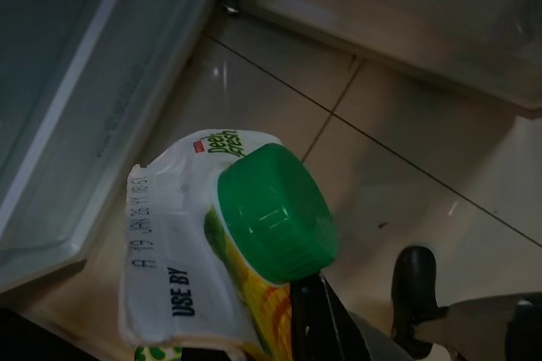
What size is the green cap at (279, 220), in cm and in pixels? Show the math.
True span: about 2.7 cm
Edges: (242, 158), (311, 274)
Apparent span = sqrt((311 - 242)^2 + (274 - 158)^2) = 135 px
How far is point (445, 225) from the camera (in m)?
0.68
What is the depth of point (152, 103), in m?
0.60
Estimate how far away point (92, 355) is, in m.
0.69
